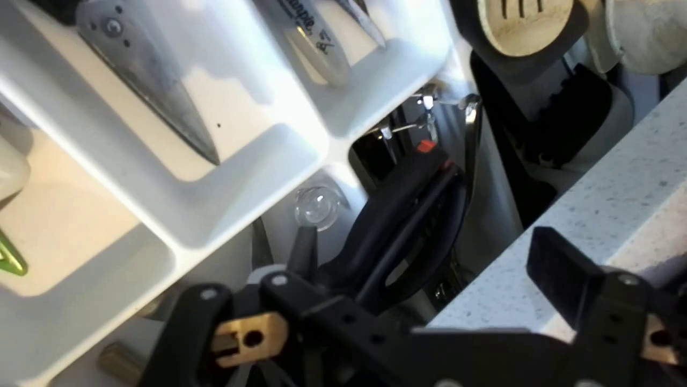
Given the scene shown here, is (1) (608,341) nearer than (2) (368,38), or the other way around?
(1) (608,341)

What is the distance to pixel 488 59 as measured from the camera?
22.5 cm

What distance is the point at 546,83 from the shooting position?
12.15 inches

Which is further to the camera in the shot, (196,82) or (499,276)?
(196,82)

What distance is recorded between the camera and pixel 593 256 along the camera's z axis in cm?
17.0

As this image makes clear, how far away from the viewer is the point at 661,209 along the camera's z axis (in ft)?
0.569

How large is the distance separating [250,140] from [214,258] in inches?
2.81

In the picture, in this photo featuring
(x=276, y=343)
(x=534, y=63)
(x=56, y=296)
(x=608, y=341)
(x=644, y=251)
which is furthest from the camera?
(x=534, y=63)

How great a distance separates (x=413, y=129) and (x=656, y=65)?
0.162m

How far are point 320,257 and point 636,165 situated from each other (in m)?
0.188

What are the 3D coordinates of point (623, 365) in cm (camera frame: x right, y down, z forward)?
(5.2, 3.2, 7.4)

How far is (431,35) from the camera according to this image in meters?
0.229

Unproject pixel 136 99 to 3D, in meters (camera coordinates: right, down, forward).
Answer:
(-0.104, -0.047, 0.195)

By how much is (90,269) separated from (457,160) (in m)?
0.217

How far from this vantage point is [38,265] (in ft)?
0.658

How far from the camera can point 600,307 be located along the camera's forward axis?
0.094 metres

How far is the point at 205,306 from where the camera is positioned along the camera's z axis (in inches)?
3.98

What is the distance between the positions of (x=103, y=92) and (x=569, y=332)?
236 millimetres

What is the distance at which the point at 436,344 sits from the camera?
85 millimetres

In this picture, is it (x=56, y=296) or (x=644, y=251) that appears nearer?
(x=644, y=251)

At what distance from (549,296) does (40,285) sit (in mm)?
239

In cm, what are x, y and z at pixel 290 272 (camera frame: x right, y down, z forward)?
(-1.7, 2.3, 11.8)

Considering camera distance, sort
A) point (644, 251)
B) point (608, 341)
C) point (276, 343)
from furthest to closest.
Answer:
point (644, 251) > point (276, 343) > point (608, 341)
